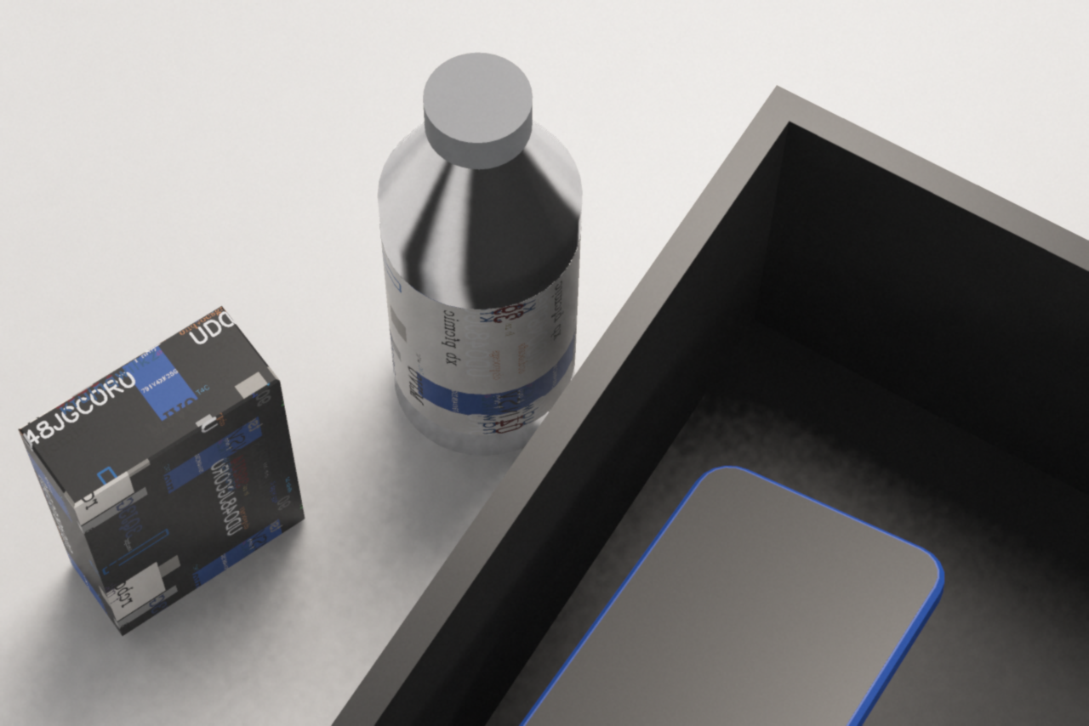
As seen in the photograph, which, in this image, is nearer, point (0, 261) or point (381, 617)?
point (381, 617)

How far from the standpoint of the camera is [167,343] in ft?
2.281

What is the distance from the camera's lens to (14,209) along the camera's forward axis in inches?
32.60

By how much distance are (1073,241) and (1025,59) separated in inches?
7.62

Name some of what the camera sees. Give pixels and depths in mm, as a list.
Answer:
- bottle (481, 260): 684 mm

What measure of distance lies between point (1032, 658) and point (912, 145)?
7.64 inches

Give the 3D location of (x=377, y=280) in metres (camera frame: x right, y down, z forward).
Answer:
(-0.056, -0.028, 0.816)

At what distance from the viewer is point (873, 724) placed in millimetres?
739

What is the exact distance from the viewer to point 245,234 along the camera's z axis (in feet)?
2.705

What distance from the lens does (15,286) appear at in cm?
81.4

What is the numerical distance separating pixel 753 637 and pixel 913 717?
107 mm

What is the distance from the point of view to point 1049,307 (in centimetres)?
70.6

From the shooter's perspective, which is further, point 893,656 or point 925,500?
point 925,500

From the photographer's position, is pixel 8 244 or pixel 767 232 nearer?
pixel 767 232

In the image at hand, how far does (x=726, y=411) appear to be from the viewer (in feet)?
2.592

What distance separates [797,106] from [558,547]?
147mm

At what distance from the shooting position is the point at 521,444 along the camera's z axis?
78.4 centimetres

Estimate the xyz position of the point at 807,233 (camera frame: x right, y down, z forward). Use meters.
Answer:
(0.081, -0.040, 0.747)
